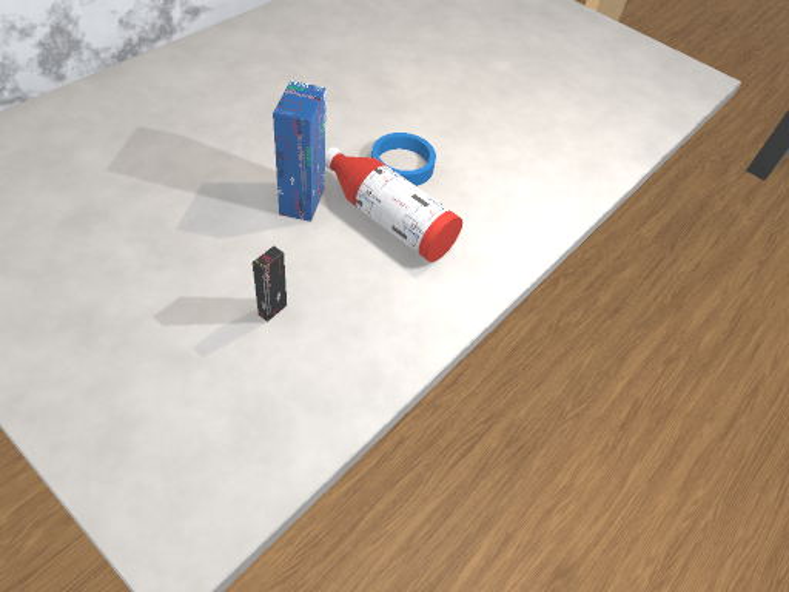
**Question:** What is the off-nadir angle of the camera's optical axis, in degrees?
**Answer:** 38 deg

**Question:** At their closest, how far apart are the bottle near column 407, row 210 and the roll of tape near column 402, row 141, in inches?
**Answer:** 0.6 inches

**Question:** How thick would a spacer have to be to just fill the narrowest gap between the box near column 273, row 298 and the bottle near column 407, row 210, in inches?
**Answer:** 6.4 inches

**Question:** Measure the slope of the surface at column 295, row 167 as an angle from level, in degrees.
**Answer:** 90 deg

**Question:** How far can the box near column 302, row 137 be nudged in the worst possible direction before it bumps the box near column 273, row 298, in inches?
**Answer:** 5.3 inches

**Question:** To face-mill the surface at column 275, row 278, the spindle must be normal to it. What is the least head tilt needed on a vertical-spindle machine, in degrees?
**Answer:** 90 deg

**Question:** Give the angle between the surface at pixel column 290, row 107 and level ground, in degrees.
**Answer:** 1 deg

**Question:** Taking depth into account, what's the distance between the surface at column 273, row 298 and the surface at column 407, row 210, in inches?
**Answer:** 7.9 inches

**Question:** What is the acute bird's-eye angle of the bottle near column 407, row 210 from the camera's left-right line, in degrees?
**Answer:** 43 deg

